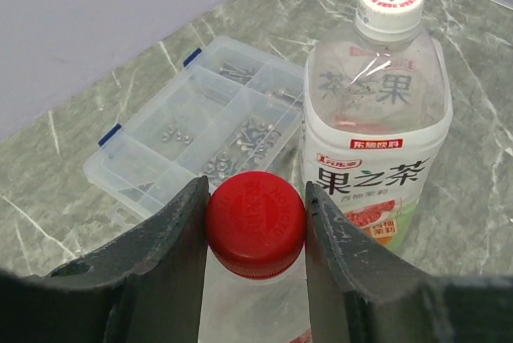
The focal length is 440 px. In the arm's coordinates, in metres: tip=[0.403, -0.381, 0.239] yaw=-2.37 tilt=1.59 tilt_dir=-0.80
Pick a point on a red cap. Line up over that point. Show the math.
Red cap: pixel (257, 212)
Spot straight below the gripper: (260, 191)
Offset right in the image ≈ 0.000 m
Offset up in the image ≈ -0.016 m
Image right, in the arm's axes = (cos(yaw), sin(yaw)) = (cos(-2.37), sin(-2.37)) = (-0.717, -0.697)
Image up, in the arm's axes = (-sin(yaw), cos(yaw)) = (0.697, -0.717)
Move = offset right · image right + offset up · image up = 0.000 · (-0.717, -0.697) + (-0.016) · (0.697, -0.717) = (-0.011, 0.011) m
New position = tip + move = (0.403, -0.381) + (-0.011, 0.011) = (0.392, -0.370) m
Length of the move = √((-0.011)² + 0.011²) = 0.016 m
Lined up before moving (within 0.02 m)? 0.016 < 0.02, so yes
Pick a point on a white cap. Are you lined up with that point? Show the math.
White cap: pixel (388, 20)
Spot straight below the gripper: (260, 191)
Offset right in the image ≈ 0.054 m
Offset up in the image ≈ 0.083 m
Image right, in the arm's axes = (cos(yaw), sin(yaw)) = (cos(-2.37), sin(-2.37)) = (-0.717, -0.697)
Image up, in the arm's axes = (-sin(yaw), cos(yaw)) = (0.697, -0.717)
Move = offset right · image right + offset up · image up = 0.054 · (-0.717, -0.697) + 0.083 · (0.697, -0.717) = (0.019, -0.097) m
New position = tip + move = (0.403, -0.381) + (0.019, -0.097) = (0.422, -0.478) m
Length of the move = √(0.019² + (-0.097)²) = 0.099 m
Lined up (within 0.02 m)? 0.099 ≥ 0.02, so no
